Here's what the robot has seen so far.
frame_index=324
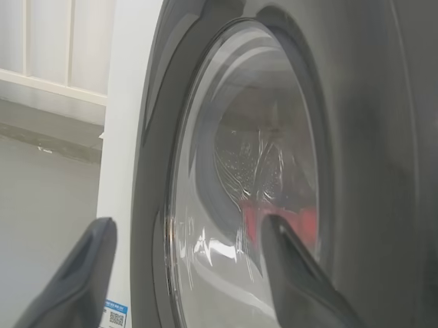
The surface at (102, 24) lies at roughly 5 ft from the camera.
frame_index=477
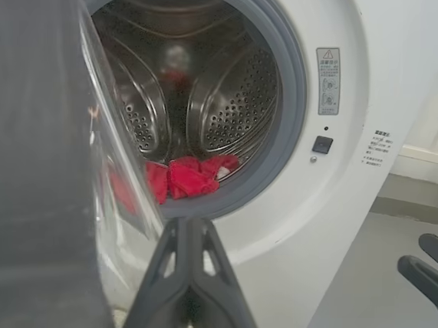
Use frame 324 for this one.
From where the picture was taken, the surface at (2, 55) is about 5 ft away.
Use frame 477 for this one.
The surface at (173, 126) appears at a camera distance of 3 ft.
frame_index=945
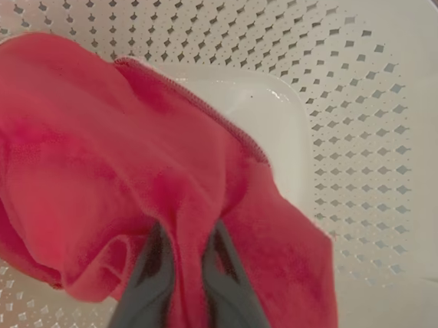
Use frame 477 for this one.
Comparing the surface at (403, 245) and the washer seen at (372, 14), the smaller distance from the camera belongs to the washer seen at (372, 14).
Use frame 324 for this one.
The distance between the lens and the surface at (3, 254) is 3 ft.
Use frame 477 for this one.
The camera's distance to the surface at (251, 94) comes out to 3 ft.
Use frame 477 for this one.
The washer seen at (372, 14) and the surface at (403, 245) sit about 4 ft from each other.
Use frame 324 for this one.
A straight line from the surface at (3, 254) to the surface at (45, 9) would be 3 ft long.
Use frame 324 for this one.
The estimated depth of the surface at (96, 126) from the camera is 5 ft.
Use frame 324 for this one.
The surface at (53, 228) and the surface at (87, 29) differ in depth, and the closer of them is the surface at (53, 228).
